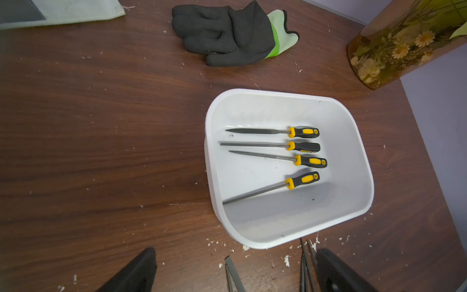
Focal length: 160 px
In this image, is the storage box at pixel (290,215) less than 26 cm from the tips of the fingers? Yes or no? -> yes
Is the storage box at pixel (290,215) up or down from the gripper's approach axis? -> down
